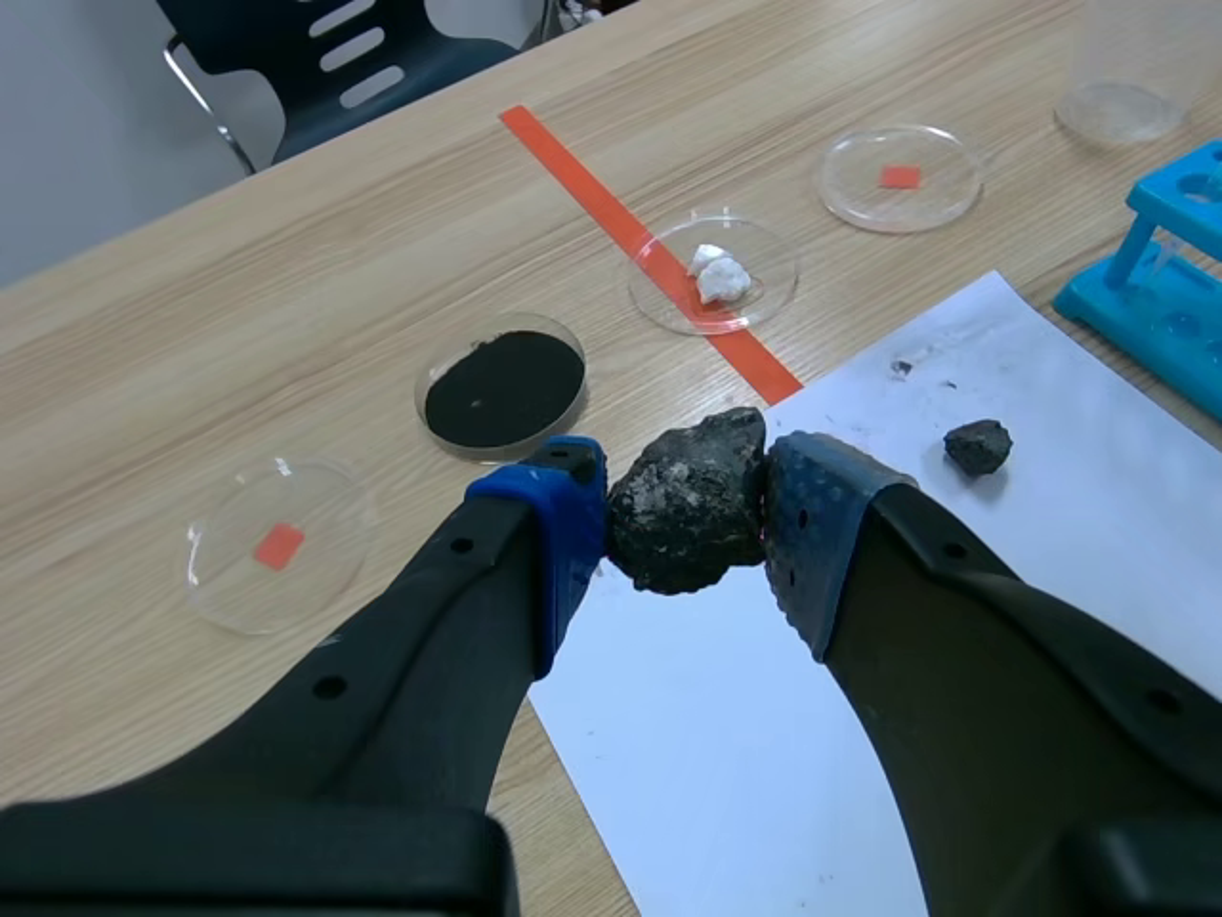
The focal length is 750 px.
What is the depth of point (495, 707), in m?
0.105
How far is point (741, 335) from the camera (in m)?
0.386
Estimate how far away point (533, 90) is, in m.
0.539
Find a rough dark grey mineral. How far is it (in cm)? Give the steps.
Location: (684, 520)
Opposite edges: (686, 428), (686, 591)
Span in pixels = 591 - 428 = 163 px
True span ≈ 2.9 cm
Depth = focal length * true span / span in pixels = 750 * 2.9 / 163 = 13.3 cm
